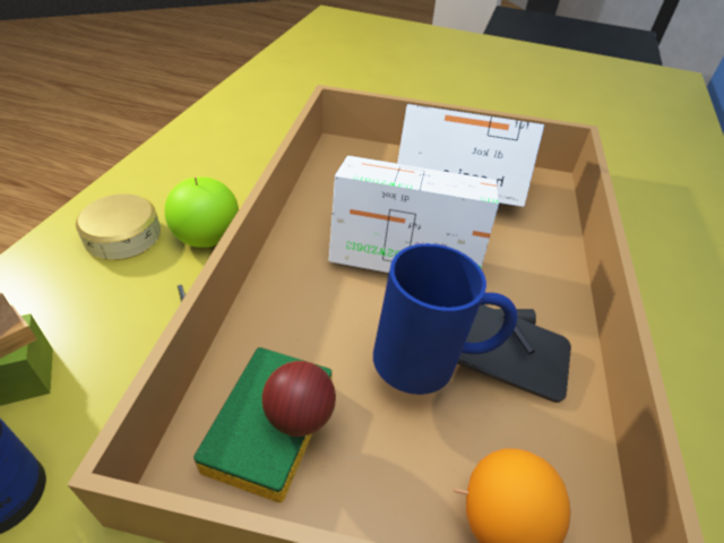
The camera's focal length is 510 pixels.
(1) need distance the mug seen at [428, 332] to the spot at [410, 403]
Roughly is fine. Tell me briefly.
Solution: About 5 inches, straight-line.
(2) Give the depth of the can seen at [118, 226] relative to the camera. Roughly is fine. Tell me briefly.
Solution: Around 22 inches.
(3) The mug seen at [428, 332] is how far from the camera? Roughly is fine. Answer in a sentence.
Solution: The camera is 14 inches from the mug seen at [428, 332].
